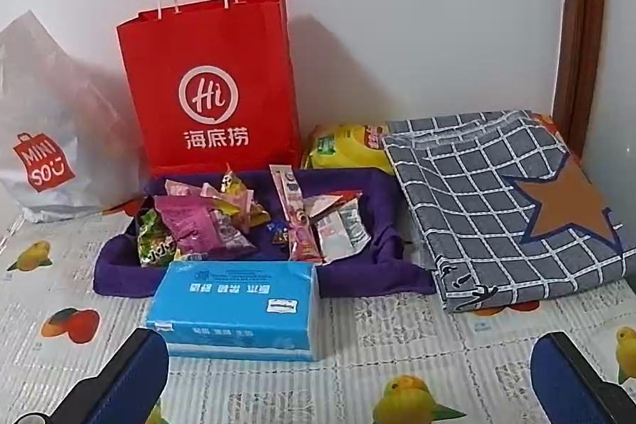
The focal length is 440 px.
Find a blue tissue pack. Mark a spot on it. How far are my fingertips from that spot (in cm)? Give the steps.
Where the fingertips would meet: pixel (353, 330), depth ~ 12.9 cm
Blue tissue pack: pixel (255, 310), depth ~ 37.0 cm
Ahead = object depth - fingertip depth = 37.0 - 12.9 = 24.1 cm
Right of the fingertips ~ -8.3 cm
Down from the fingertips ~ 5.2 cm
Total distance = sqrt(ahead**2 + right**2 + down**2) = sqrt(24.1**2 + (-8.3)**2 + 5.2**2) = 26.0 cm
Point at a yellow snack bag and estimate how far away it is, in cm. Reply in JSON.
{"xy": [335, 146], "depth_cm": 64.1}
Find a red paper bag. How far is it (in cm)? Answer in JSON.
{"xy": [208, 69], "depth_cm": 53.2}
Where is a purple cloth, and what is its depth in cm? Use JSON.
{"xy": [378, 272], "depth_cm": 44.5}
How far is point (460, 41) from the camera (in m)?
0.659
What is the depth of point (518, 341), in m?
0.395
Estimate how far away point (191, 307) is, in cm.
37.3
